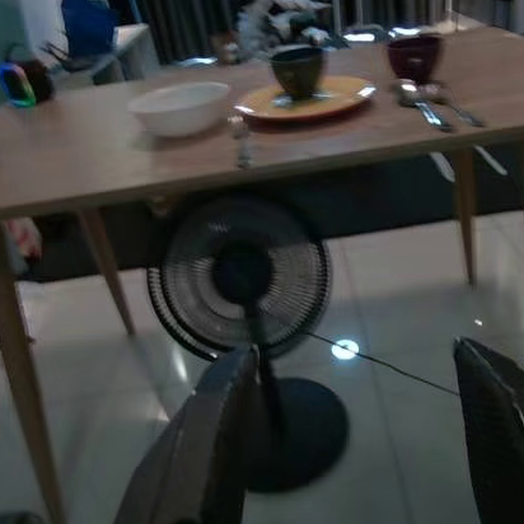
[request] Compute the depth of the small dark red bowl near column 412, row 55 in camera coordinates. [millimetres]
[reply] About 801 millimetres.
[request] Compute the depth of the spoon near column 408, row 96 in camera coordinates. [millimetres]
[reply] About 770 millimetres.
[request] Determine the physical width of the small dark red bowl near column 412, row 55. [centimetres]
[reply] About 7.4 centimetres.
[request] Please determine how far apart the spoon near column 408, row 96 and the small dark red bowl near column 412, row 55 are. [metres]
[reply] About 0.082 metres.
